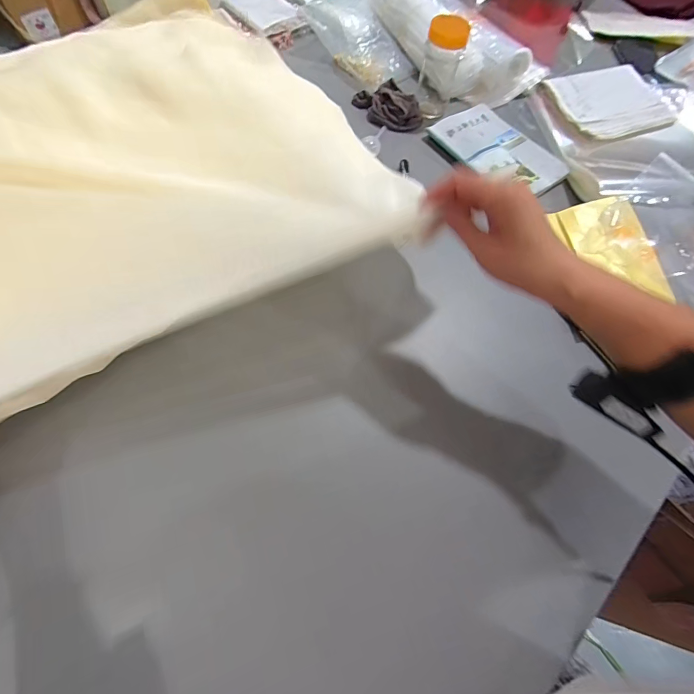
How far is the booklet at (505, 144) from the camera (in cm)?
59.5
